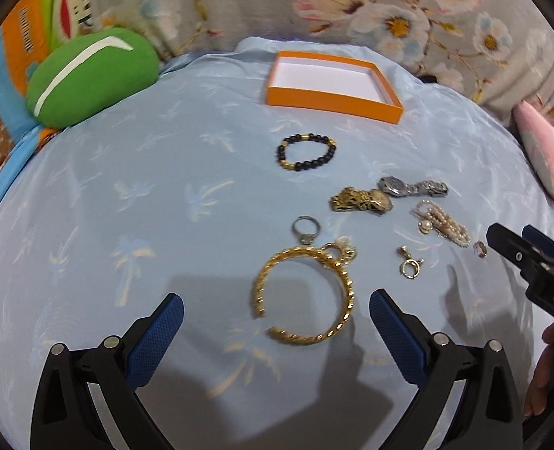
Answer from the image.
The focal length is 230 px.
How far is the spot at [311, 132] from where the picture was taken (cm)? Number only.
25
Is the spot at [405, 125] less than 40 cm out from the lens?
Yes
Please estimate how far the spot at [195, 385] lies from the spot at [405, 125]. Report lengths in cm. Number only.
40
